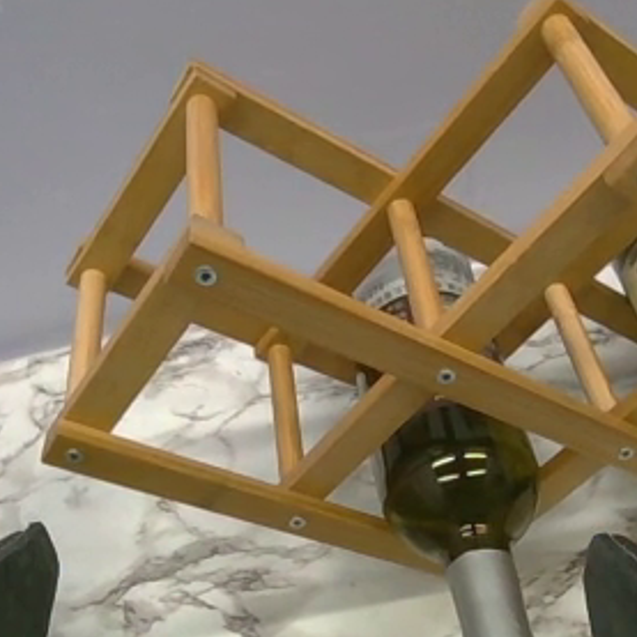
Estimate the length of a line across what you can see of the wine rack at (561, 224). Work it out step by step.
Physical size ≈ 19.3 cm
Edge pixels: (517, 25), (616, 465)
Apparent size = sqrt((616 - 517)^2 + (465 - 25)^2) = 451 px
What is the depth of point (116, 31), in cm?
50.5
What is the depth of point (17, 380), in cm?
63.8
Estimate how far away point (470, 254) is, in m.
0.46
